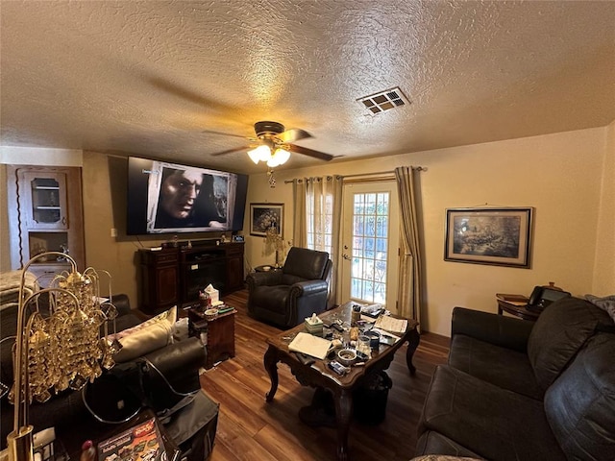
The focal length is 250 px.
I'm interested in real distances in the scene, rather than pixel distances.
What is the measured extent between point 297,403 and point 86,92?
277cm

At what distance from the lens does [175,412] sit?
1.46 m

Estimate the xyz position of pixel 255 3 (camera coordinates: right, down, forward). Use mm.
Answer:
(-210, -910, 1015)

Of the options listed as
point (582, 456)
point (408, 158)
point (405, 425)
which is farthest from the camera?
point (408, 158)

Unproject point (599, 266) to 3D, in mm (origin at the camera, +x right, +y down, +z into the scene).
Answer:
(2643, 327, 2297)

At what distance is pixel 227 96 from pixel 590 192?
131 inches

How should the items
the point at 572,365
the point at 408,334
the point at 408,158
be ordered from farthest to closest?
the point at 408,158
the point at 408,334
the point at 572,365

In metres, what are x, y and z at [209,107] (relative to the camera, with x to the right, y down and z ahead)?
(-0.77, -0.97, 1.99)

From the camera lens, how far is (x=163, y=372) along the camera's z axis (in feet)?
4.59

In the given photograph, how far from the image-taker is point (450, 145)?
3008 millimetres

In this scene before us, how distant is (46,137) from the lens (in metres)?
2.81

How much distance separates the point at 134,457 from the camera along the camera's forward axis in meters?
0.97

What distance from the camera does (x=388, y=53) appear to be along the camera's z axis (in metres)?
1.32

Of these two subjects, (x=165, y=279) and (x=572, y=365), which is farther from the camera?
(x=165, y=279)

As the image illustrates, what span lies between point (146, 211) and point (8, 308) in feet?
6.87

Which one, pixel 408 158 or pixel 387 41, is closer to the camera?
pixel 387 41

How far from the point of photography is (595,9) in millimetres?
1021

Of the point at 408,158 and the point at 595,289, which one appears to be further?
the point at 408,158

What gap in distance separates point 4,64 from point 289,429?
9.29 ft

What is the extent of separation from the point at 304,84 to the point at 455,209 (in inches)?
94.8

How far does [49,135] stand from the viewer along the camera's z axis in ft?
9.01

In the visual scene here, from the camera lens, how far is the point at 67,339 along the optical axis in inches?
30.2

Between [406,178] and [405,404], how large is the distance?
8.17ft
